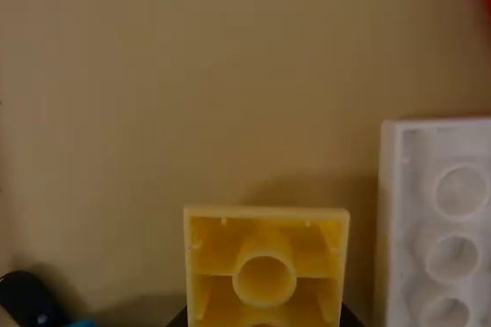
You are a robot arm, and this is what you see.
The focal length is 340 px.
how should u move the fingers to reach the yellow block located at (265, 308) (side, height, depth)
0.000 metres to the right, 0.018 metres up, 0.015 metres back
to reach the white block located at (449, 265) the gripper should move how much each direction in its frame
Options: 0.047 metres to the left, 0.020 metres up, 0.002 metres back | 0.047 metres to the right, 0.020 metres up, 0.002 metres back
0.047 metres to the right, 0.020 metres up, 0.002 metres back
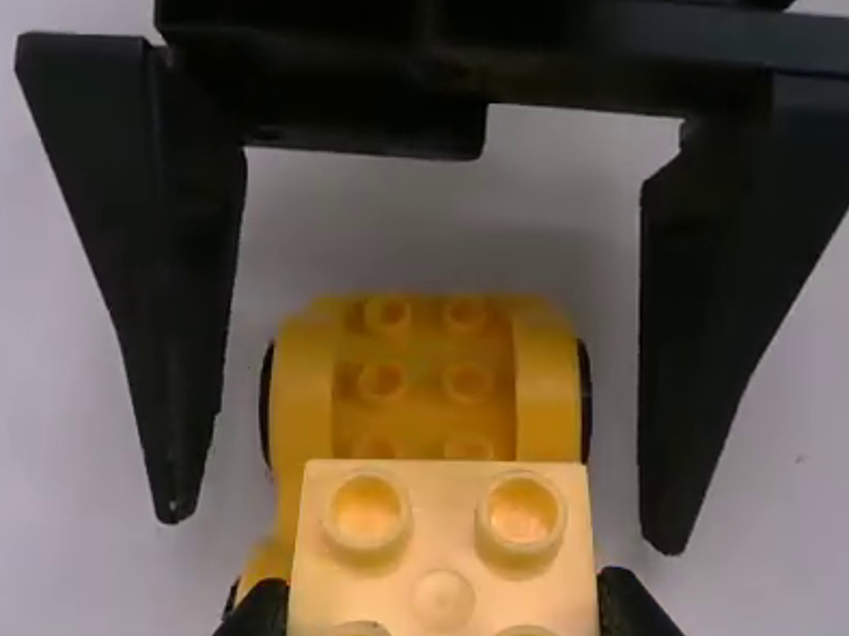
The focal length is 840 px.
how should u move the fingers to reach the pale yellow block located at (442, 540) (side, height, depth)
0.000 metres to the left, 0.010 metres up, 0.003 metres forward
